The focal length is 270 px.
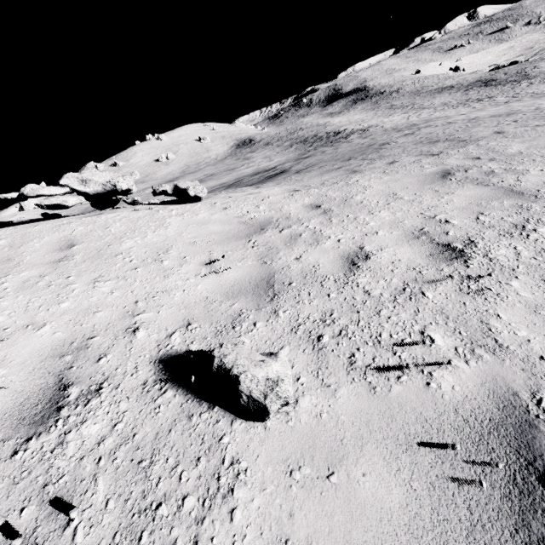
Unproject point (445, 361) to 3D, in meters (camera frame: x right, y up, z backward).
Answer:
(1.25, -0.64, -1.96)

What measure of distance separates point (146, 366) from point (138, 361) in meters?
0.11

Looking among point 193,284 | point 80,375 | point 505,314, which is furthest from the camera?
point 193,284

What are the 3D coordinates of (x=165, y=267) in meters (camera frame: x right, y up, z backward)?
(-1.48, 0.06, -3.78)

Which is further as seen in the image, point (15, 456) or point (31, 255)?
point (31, 255)

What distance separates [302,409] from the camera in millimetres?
1876

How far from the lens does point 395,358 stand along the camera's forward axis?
2074mm

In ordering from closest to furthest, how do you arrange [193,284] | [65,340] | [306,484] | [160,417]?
1. [306,484]
2. [160,417]
3. [65,340]
4. [193,284]

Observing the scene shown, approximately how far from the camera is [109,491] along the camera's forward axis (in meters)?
1.67

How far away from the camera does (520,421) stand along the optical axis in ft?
5.09

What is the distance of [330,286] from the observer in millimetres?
3029

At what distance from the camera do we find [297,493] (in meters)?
1.47

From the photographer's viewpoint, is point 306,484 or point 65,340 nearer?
point 306,484

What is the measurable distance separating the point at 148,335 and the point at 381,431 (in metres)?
2.27

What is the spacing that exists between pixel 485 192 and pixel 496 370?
149 inches

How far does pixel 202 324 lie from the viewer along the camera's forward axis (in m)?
2.91

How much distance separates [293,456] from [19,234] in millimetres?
5483

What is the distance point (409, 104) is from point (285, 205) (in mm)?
87426

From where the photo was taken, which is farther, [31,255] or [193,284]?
[31,255]

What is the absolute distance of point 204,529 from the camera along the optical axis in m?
1.42

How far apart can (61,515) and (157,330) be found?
1486 millimetres

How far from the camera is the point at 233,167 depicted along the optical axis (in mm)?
53469

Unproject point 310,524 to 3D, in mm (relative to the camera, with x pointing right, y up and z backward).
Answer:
(188, -1252, -1355)
